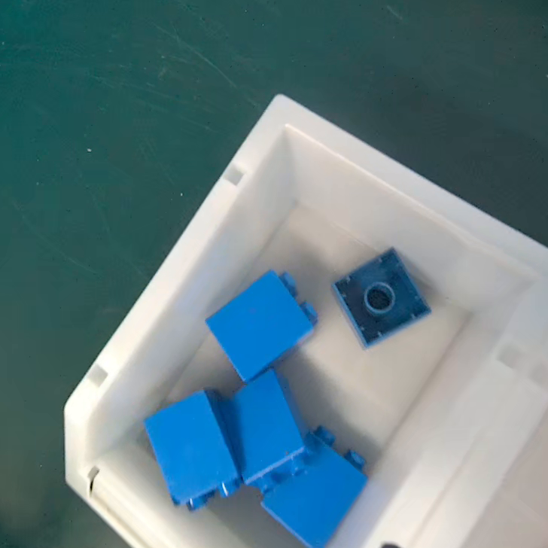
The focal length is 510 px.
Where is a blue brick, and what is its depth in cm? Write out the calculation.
Position in the image: (262, 325)
Endpoints: (225, 353), (296, 297)
Apparent size = sqrt((296 - 225)^2 + (353 - 297)^2) = 90 px
Real size: about 4.0 cm
Distance from the camera = focal length * real size / apparent size = 510 * 4.0 / 90 = 22.7 cm
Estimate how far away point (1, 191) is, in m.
0.312
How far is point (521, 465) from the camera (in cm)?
22.4
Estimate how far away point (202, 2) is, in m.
0.305
